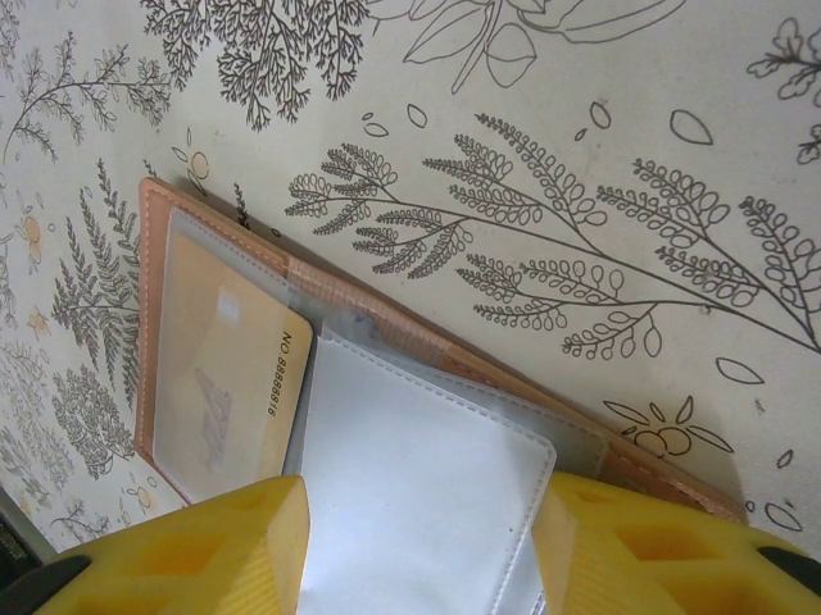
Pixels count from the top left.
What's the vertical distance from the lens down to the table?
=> 0.086 meters
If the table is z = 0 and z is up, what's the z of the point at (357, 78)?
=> 0.000 meters
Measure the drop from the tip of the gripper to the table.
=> 0.017 meters
